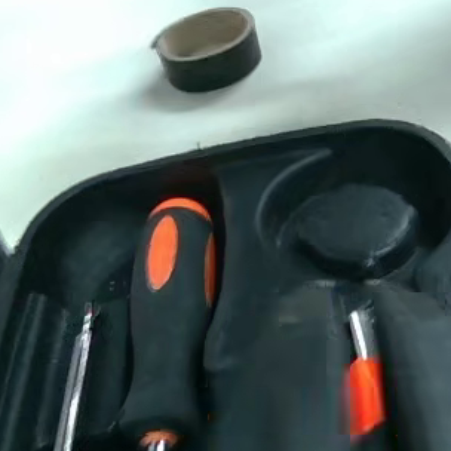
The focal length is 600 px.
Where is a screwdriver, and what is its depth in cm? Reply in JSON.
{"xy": [175, 260], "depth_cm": 17.1}
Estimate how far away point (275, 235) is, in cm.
17.7
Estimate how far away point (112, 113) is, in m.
0.283
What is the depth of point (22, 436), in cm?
14.3
